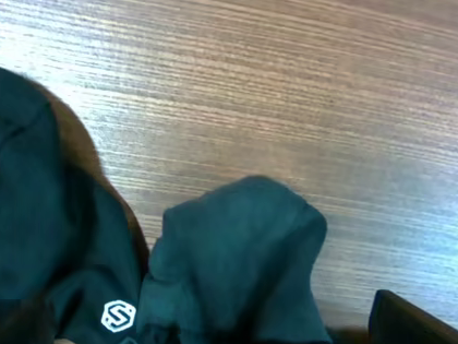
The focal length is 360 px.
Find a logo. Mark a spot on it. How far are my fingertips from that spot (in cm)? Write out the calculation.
Where the fingertips would meet: pixel (211, 307), depth ≈ 9.5 cm
Logo: pixel (119, 311), depth ≈ 19.2 cm
Forward = object depth − fingertip depth = 19.2 − 9.5 = 9.7 cm
Right of the fingertips ≈ -5.1 cm
Down from the fingertips ≈ 3.7 cm
Total distance = √(forward² + right² + down²) = √(9.7² + (-5.1)² + 3.7²) = 11.6 cm
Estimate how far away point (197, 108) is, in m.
0.207
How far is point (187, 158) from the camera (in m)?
0.209
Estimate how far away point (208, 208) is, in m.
0.202
